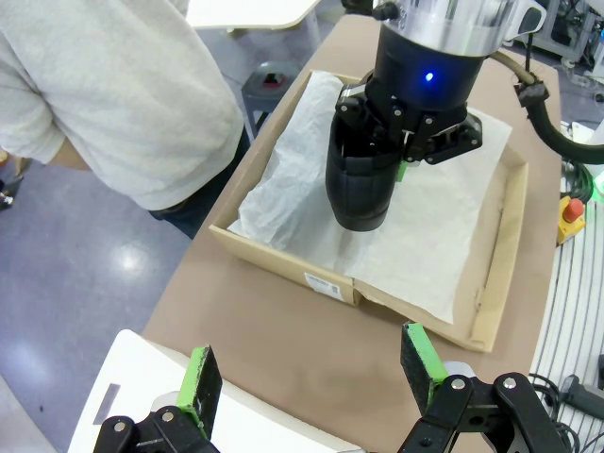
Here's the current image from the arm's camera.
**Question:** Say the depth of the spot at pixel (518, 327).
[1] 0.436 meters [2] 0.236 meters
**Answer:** [1]

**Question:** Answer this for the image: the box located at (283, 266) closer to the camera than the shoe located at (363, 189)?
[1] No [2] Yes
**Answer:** [1]

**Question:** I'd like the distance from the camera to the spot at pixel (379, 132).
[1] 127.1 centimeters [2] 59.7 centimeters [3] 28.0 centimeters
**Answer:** [3]

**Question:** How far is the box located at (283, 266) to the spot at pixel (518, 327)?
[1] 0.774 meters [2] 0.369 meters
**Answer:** [2]

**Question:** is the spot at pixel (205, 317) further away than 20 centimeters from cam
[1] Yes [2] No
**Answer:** [1]

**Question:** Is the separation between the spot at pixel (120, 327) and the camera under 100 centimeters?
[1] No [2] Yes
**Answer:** [1]

